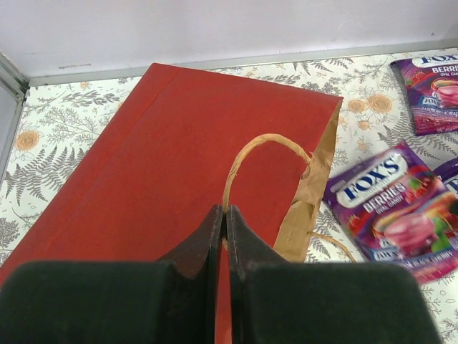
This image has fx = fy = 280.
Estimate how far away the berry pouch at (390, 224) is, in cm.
32.5
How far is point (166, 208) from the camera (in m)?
0.213
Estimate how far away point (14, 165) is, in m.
0.453
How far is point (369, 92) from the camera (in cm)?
49.0
